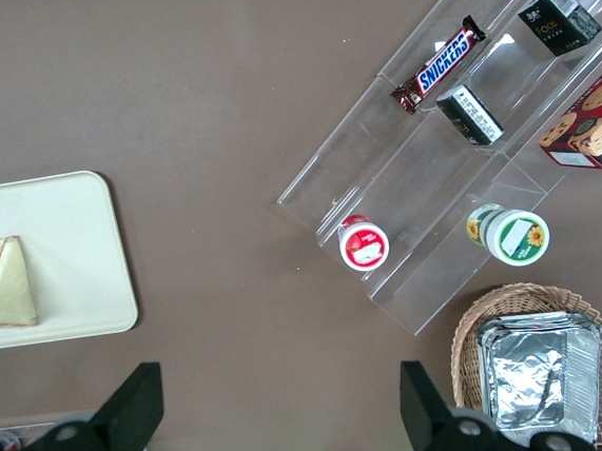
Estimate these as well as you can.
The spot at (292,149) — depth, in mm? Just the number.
602
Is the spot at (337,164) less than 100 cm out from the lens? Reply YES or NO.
YES.
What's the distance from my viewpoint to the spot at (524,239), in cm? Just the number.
38.7
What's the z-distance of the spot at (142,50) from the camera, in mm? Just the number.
583
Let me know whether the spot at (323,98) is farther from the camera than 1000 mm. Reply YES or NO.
NO.
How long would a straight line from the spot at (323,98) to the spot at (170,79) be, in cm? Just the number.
21.5
